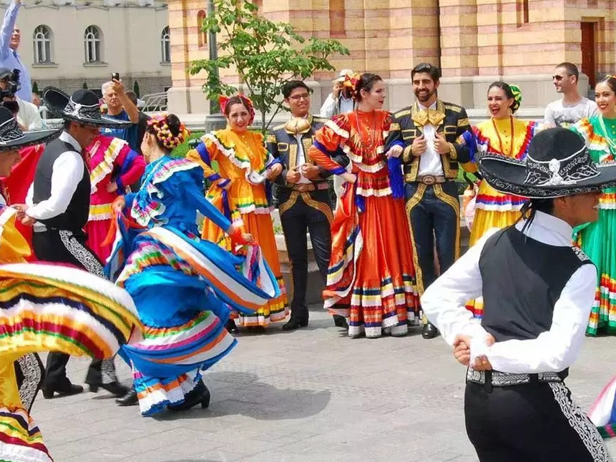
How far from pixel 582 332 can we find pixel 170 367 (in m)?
4.84

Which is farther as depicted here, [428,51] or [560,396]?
[428,51]

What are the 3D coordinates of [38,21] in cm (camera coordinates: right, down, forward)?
(-1125, -875, 6497)

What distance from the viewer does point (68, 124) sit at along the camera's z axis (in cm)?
986

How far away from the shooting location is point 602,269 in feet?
36.9

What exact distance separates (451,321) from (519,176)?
0.51 m

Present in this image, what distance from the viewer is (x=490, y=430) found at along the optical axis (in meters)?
4.75

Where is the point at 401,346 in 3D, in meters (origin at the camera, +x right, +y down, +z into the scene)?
(0.69, 0.86, 11.21)

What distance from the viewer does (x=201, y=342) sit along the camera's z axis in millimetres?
9299

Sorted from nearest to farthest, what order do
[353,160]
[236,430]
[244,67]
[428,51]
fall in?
[236,430]
[353,160]
[244,67]
[428,51]

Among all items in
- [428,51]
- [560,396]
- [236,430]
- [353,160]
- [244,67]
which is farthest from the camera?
[428,51]

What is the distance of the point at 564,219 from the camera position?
15.7 ft

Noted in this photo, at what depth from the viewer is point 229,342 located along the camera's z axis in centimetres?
937

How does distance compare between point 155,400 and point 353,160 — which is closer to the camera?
point 155,400

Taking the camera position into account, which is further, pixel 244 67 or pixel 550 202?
pixel 244 67

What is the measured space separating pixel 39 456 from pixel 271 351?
497cm

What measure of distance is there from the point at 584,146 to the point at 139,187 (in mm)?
5414

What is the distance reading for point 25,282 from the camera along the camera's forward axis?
6.67m

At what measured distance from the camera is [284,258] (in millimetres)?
13643

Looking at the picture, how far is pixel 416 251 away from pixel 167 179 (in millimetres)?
3059

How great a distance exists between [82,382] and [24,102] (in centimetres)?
420

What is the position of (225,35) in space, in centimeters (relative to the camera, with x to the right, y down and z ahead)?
(-187, -444, 3483)

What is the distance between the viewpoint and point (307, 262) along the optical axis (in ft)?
41.7
